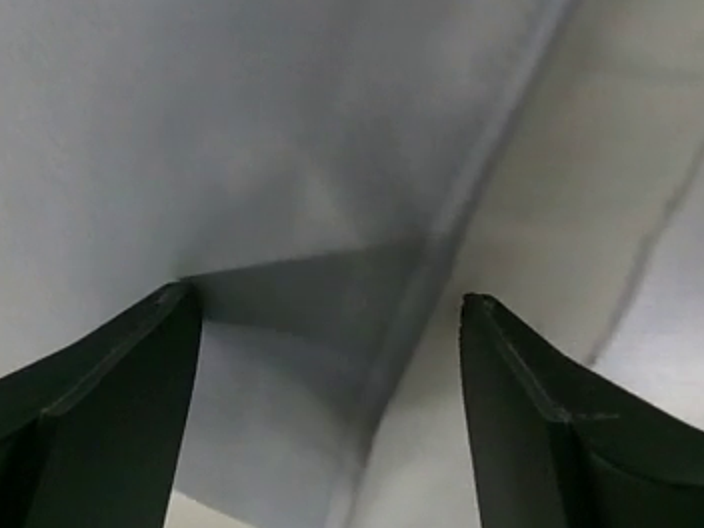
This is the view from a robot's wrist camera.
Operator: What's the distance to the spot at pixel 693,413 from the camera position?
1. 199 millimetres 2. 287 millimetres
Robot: 2
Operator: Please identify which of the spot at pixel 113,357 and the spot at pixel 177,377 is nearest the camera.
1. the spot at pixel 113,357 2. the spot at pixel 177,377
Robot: 1
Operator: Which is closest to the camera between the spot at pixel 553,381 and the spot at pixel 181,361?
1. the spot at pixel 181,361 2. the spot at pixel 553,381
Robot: 2
